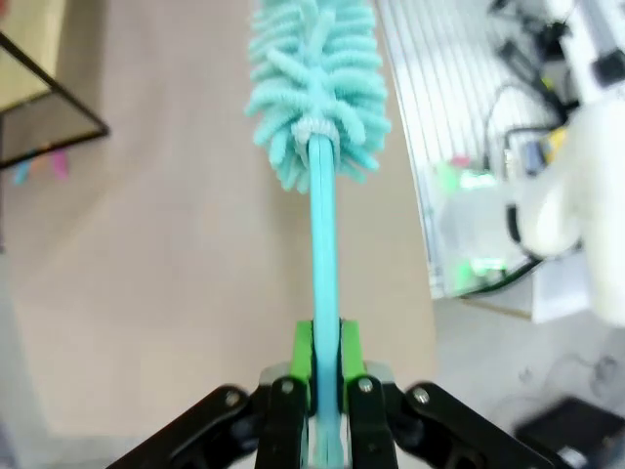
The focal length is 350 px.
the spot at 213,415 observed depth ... 3.5 in
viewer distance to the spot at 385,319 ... 18.0 in
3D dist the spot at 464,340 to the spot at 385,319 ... 45.0 in
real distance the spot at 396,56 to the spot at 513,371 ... 60.1 in
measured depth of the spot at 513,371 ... 57.6 in
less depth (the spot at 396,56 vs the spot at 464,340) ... the spot at 396,56
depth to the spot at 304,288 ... 17.3 in
